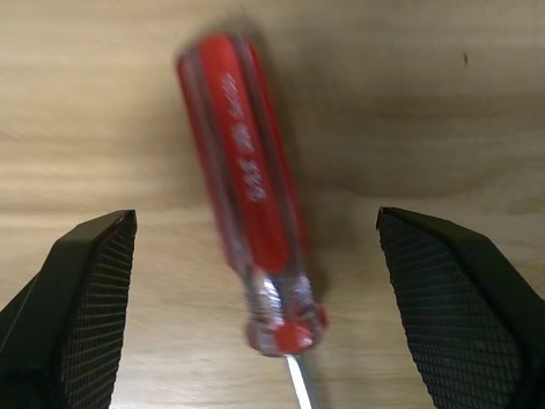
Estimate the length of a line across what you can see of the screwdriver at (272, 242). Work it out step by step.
Physical span ≈ 2.2 cm
Endpoints: (226, 255), (304, 235)
Apparent span = sqrt((304 - 226)^2 + (255 - 235)^2) = 81 px
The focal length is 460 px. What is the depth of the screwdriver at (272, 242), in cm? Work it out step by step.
Distance from the camera = focal length * physical span / apparent span = 460 * 2.2 / 81 = 12.5 cm
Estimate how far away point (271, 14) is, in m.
0.135
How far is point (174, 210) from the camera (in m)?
0.135
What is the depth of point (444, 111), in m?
0.132
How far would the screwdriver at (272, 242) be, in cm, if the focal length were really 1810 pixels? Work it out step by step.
Distance from the camera = focal length * physical span / apparent span = 1810 * 2.2 / 81 = 49.2 cm
